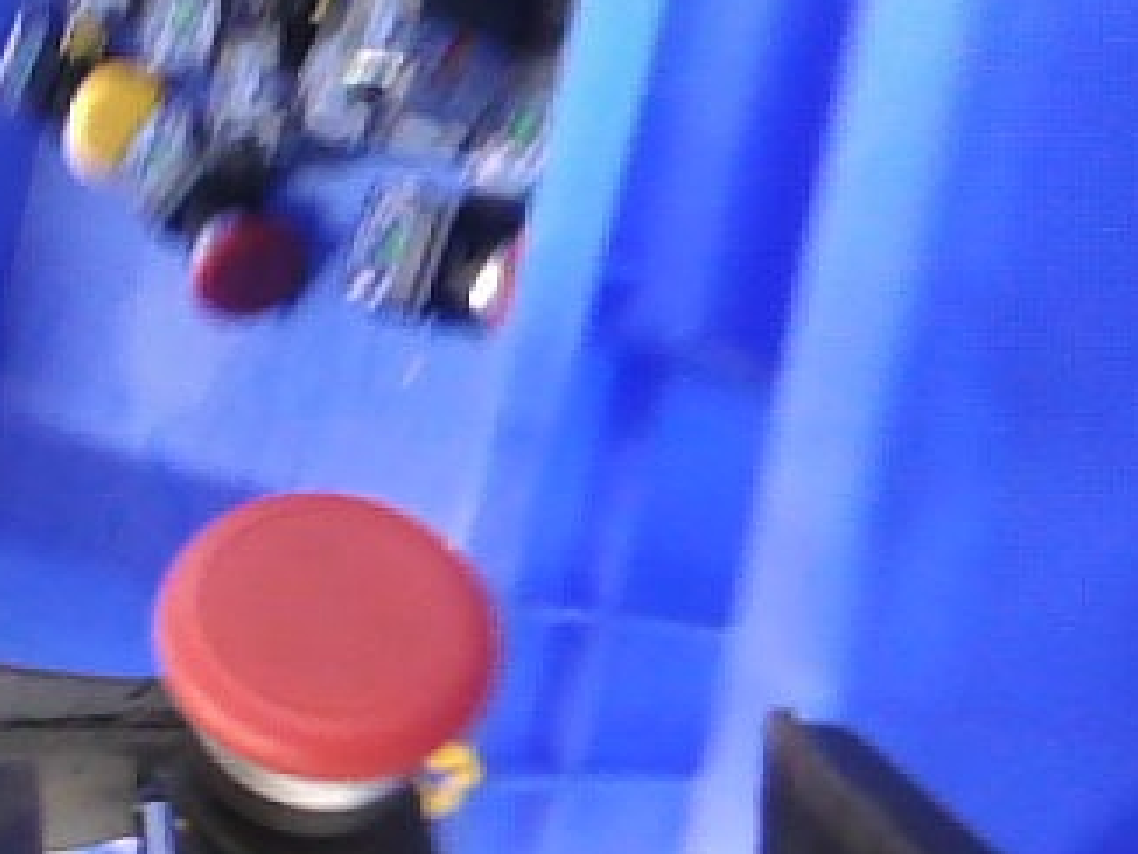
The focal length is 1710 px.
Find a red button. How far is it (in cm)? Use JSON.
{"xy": [323, 628], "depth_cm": 18.8}
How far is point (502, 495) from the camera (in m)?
0.26
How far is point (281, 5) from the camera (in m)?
0.52
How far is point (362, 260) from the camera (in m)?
0.48
